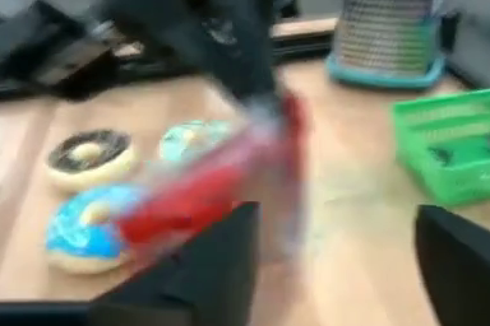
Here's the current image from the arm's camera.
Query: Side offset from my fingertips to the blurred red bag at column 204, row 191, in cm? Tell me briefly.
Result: Probably 4.0 centimeters to the left.
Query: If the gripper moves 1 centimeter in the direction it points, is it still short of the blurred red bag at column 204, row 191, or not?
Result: yep
